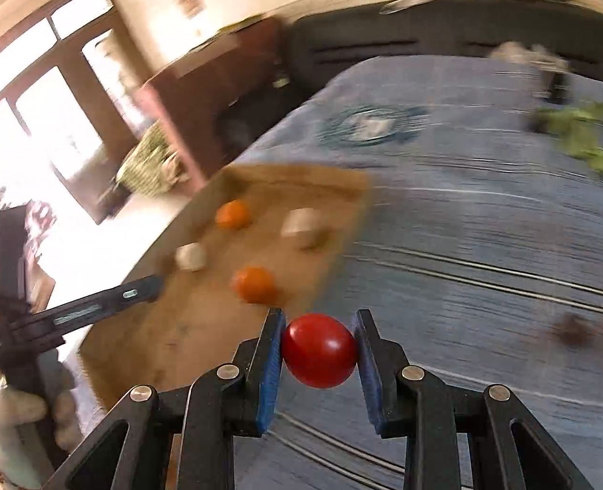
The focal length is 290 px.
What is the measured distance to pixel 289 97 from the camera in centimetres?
141.4

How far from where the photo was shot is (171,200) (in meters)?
2.151

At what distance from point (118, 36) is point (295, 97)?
260.9cm

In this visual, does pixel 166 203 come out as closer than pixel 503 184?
No

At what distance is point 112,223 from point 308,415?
9.755ft

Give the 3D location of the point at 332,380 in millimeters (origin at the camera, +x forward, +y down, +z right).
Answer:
(100, 50, 11)

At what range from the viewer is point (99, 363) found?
9.81 inches

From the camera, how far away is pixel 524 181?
0.717 ft

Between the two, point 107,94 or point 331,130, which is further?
point 107,94

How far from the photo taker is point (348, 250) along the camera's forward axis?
0.250 meters

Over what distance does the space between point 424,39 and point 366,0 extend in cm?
49.2

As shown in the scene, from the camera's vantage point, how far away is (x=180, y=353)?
23.3 centimetres

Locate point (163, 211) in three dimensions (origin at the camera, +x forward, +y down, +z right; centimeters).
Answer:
(209.5, -25.9, -108.2)

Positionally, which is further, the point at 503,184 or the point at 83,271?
the point at 83,271

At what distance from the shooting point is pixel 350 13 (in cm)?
109.3

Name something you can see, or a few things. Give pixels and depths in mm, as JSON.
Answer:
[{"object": "blue-clothed bench", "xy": [487, 246], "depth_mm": 200}, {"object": "tomato", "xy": [320, 350], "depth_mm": 99}]

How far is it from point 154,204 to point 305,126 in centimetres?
222.6

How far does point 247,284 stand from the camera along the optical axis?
0.736ft
